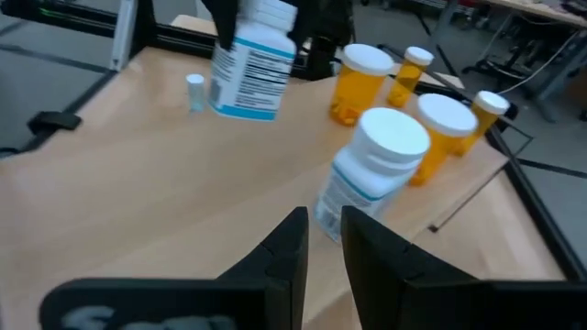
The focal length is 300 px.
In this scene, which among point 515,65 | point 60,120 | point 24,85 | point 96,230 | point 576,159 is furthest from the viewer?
point 515,65

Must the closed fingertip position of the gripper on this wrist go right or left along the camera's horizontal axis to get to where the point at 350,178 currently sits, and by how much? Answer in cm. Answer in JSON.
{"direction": "right", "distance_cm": 2.1}

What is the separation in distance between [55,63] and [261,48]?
7.542 feet

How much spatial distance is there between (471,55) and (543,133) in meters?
1.320

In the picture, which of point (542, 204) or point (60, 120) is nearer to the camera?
point (60, 120)

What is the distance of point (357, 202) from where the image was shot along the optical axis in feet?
0.549

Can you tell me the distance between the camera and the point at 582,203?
1.862 m

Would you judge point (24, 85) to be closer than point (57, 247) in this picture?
No

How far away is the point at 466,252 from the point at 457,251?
14 mm

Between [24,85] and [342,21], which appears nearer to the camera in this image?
[342,21]

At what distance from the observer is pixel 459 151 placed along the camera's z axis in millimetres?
290

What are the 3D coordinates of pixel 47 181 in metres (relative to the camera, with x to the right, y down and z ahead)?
(-0.161, 0.009, 0.191)

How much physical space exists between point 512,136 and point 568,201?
63.0 cm

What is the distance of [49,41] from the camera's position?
2.004 m

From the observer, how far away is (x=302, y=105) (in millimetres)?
303

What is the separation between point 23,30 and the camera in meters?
2.032

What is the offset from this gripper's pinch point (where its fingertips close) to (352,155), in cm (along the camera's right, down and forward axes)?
(2.2, -2.5, 5.5)

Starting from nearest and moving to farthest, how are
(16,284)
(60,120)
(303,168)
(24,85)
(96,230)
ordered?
(16,284), (96,230), (303,168), (60,120), (24,85)

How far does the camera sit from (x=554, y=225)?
1.436ft

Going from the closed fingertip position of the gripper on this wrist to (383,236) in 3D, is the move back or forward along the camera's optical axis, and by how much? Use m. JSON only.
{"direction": "back", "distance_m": 0.032}

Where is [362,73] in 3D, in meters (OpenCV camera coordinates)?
(0.058, -0.078, 0.249)

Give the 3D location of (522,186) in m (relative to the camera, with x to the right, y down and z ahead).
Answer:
(0.387, 0.034, 0.496)

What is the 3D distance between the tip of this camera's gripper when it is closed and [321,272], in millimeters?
87

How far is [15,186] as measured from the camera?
184mm

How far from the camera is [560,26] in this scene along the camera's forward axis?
2476mm

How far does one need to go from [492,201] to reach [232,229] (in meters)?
0.460

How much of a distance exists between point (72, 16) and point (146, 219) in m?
0.647
